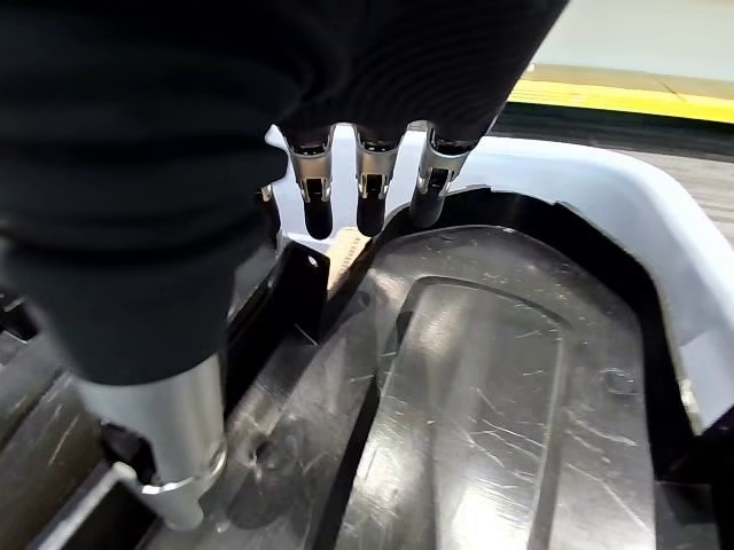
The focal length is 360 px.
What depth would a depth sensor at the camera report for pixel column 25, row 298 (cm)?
4.8 centimeters.

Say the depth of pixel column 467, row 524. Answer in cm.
11.0 centimeters.

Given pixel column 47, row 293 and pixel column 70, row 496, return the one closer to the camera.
Pixel column 47, row 293.

